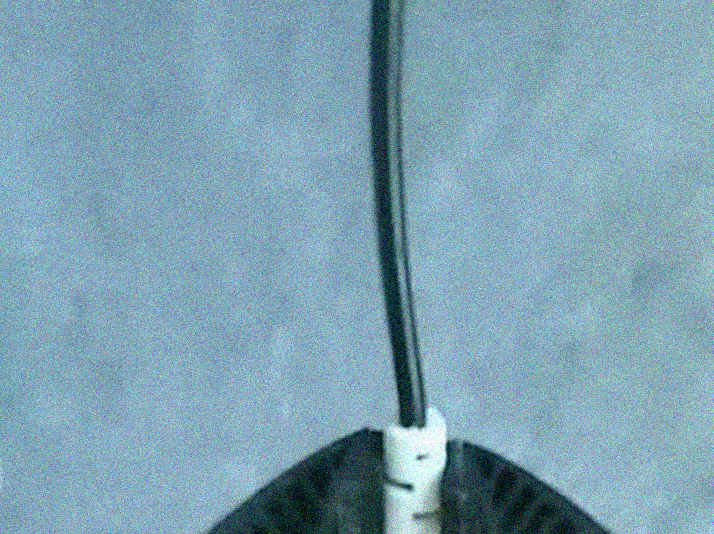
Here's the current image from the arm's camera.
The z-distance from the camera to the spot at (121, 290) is 19 cm.
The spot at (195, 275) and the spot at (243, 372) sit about 2 cm from each other.
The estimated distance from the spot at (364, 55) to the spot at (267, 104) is 2 cm.
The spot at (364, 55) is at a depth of 18 cm.
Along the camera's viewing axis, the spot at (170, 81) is 18 cm out.
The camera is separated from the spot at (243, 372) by 19 cm.
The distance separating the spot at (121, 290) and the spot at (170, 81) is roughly 4 cm.
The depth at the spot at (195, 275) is 19 cm.
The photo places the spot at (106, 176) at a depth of 19 cm.
